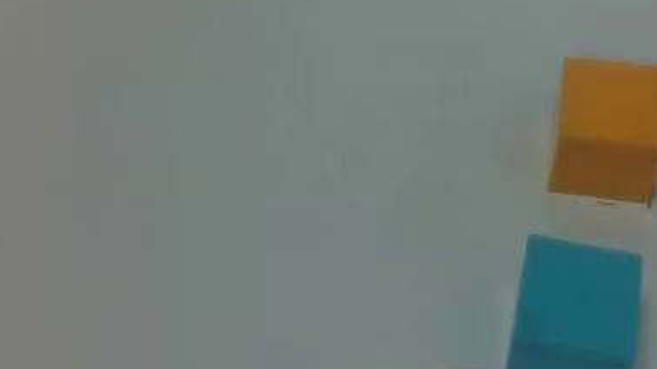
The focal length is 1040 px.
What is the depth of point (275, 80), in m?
0.458
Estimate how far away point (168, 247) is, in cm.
40.9
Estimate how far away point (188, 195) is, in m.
0.423
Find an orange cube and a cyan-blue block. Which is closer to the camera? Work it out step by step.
Orange cube: at (611, 131), depth ≈ 39.4 cm
Cyan-blue block: at (576, 326), depth ≈ 35.0 cm
Comparison: 35.0 < 39.4
Closer: cyan-blue block
